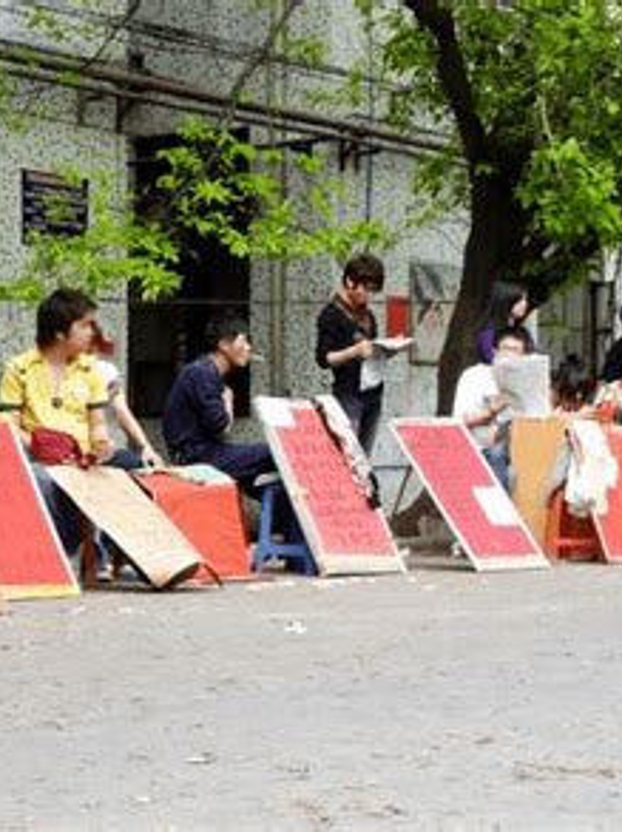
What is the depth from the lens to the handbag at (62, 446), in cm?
1051.2
